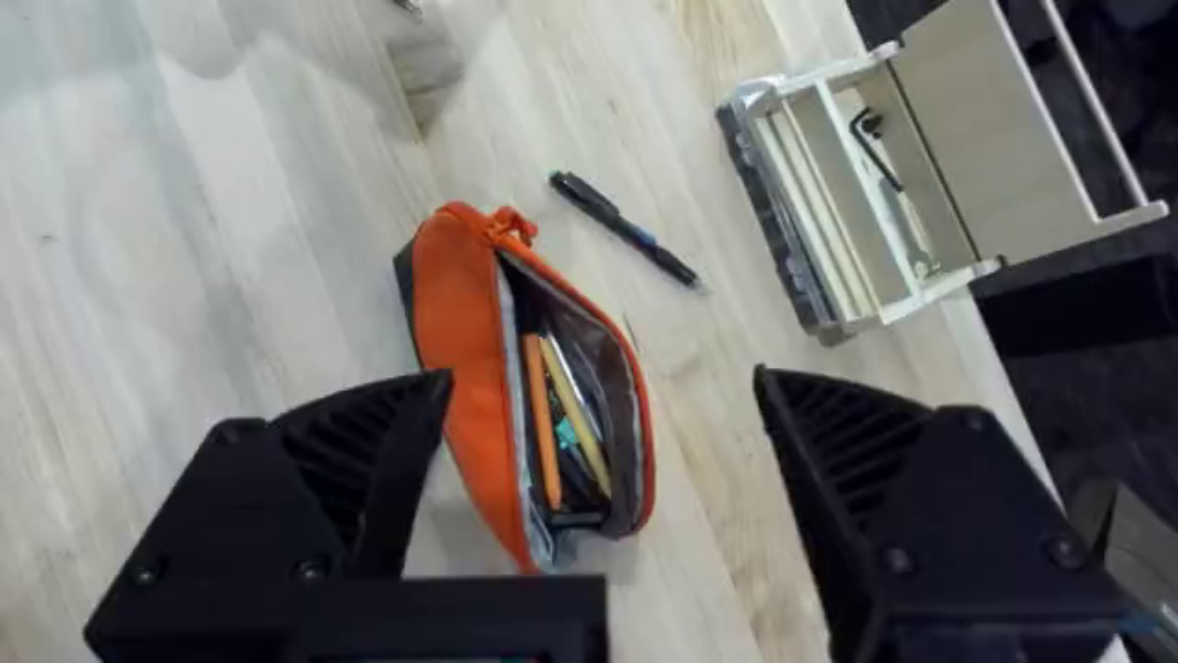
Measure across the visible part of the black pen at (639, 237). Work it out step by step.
Real span ≈ 13.2 cm
Edge pixels: (553, 173), (698, 282)
Span in the image = sqrt((698 - 553)^2 + (282 - 173)^2) = 181 px
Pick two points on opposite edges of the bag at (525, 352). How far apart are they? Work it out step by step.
Real span ≈ 20.5 cm
Edge pixels: (476, 210), (587, 530)
Span in the image = sqrt((587 - 476)^2 + (530 - 210)^2) = 339 px
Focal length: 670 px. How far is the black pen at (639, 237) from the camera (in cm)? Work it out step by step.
Distance from the camera = focal length * real span / span in the image = 670 * 13.2 / 181 = 48.9 cm
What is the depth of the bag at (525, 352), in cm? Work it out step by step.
Distance from the camera = focal length * real span / span in the image = 670 * 20.5 / 339 = 40.5 cm
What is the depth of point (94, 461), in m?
0.370
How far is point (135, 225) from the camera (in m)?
0.395
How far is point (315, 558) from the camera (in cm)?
11.1
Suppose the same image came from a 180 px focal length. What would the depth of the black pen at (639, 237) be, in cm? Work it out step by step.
Distance from the camera = focal length * real span / span in the image = 180 * 13.2 / 181 = 13.1 cm
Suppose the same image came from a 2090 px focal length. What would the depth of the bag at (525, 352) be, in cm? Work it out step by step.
Distance from the camera = focal length * real span / span in the image = 2090 * 20.5 / 339 = 126.4 cm
